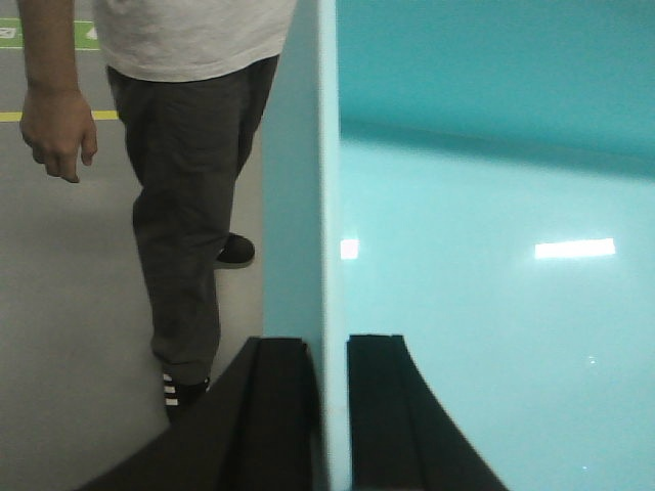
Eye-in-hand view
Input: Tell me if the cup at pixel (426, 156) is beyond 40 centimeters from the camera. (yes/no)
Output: I can't see the cup here.
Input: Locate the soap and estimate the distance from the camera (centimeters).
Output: This photo doesn't show any soap.
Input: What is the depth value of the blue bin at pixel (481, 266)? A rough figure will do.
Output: The camera is 24 centimeters from the blue bin at pixel (481, 266).
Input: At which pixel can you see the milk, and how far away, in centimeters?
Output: I'd need a view that shows the milk, and this one doesn't.
